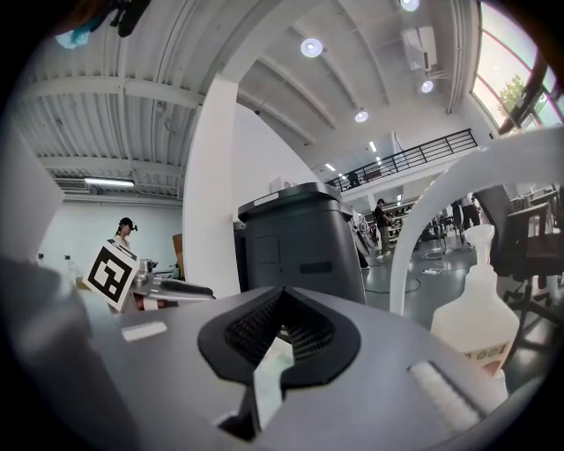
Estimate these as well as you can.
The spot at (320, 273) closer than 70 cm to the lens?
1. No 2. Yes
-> 2
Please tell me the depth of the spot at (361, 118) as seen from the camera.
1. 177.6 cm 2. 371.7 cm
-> 2
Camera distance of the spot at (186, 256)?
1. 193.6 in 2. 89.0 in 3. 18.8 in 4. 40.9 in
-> 3
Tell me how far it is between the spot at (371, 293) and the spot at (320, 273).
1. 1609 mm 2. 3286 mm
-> 1
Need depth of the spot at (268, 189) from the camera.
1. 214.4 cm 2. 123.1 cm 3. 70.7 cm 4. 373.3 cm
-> 1
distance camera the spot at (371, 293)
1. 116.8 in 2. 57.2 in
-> 2
